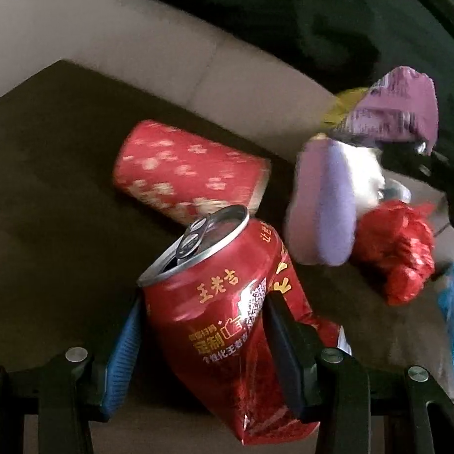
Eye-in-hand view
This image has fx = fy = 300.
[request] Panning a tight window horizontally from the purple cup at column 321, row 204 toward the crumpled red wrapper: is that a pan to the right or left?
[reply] right
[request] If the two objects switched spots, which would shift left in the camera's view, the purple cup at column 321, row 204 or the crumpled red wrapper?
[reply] the crumpled red wrapper
